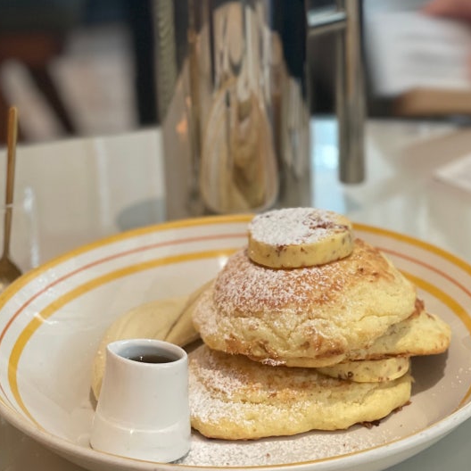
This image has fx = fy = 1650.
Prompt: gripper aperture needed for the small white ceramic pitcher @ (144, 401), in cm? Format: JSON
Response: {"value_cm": 5.2}

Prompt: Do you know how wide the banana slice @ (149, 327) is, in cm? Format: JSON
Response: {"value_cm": 3.0}

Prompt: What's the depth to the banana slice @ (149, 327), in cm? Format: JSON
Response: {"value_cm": 81.1}

